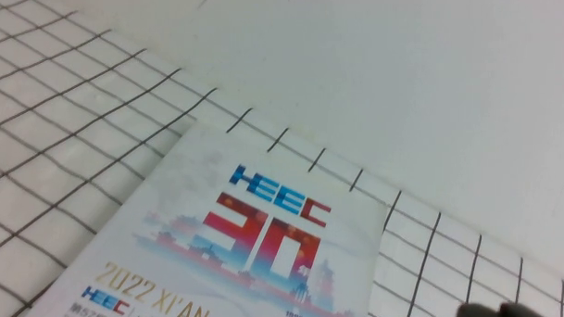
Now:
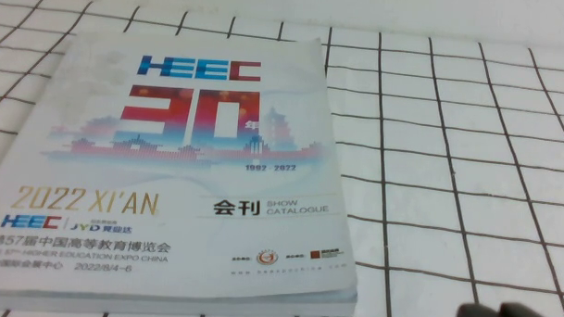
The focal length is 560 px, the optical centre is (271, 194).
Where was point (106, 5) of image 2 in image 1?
[225, 95]
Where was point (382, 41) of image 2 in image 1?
[439, 222]
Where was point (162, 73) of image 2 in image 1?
[248, 188]
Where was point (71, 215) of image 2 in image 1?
[137, 306]
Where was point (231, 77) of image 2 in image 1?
[302, 214]
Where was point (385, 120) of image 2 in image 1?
[415, 306]
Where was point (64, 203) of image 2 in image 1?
[135, 292]
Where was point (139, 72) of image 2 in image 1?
[231, 180]
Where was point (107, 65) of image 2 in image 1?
[208, 164]
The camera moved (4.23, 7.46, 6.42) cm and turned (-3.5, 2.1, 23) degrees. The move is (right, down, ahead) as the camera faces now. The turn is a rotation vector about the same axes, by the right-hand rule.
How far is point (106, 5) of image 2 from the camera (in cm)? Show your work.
In image 1: (225, 95)
Lens distortion: small
Corrected for the turn = (225, 95) rotated by (3.5, -2.1, -23) degrees = (162, 90)
Parallax in y = 90 - 5 = 85 px
Pixels from centre = 90 - 194 = -104 px
Depth = (focal length * move down - pixels from centre * move ahead) / parallax = (560 * 7.46 - (-104) * 6.42) / 85 = (4177.6 - (-667.68)) / 85 = 4845.28 / 85 = 57.0 cm
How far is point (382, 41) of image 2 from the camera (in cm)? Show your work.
In image 1: (439, 222)
Lens distortion: small
Corrected for the turn = (439, 222) rotated by (3.5, -2.1, -23) degrees = (409, 125)
Parallax in y = 125 - 41 = 84 px
Pixels from centre = 125 - 194 = -69 px
Depth = (focal length * move down - pixels from centre * move ahead) / parallax = (560 * 7.46 - (-69) * 6.42) / 84 = (4177.6 - (-442.98)) / 84 = 4620.58 / 84 = 55.0 cm
